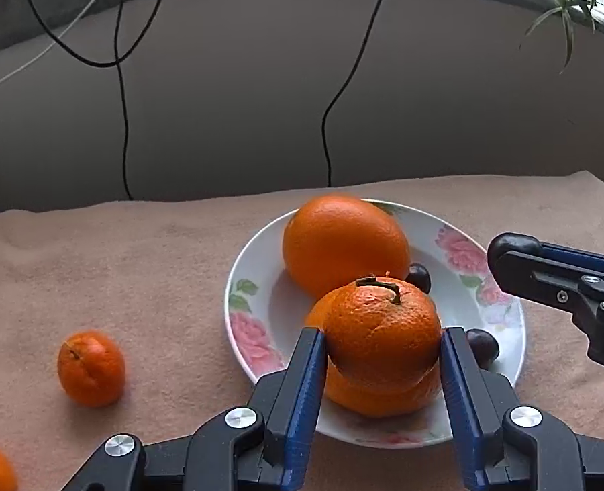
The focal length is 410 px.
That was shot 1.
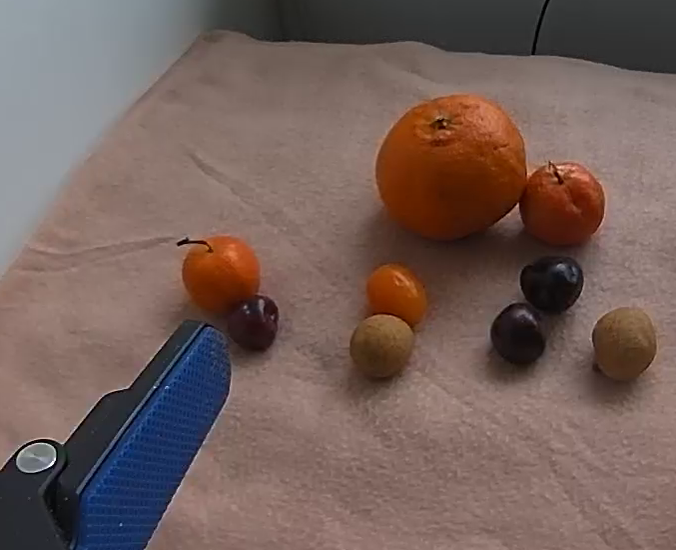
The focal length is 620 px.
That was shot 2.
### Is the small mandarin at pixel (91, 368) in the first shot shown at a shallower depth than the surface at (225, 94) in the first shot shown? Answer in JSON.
{"result": true}

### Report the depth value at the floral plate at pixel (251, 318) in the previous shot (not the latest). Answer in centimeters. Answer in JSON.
{"result_cm": 22.8}

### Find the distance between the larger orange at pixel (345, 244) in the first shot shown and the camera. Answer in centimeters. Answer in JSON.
{"result_cm": 22.1}

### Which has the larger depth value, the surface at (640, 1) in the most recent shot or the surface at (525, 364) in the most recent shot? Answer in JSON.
{"result": "surface at (640, 1) in the most recent shot"}

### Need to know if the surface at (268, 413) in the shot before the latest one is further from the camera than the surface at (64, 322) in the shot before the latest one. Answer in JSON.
{"result": false}

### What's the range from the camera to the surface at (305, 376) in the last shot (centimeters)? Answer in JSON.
{"result_cm": 26.0}

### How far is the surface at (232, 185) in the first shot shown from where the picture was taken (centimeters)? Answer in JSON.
{"result_cm": 48.8}

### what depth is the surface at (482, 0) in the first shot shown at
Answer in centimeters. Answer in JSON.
{"result_cm": 38.7}

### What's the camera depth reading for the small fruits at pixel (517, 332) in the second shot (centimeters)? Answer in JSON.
{"result_cm": 24.0}

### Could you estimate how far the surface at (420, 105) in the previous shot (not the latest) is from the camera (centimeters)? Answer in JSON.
{"result_cm": 47.0}

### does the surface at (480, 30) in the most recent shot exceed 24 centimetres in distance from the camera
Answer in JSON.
{"result": true}

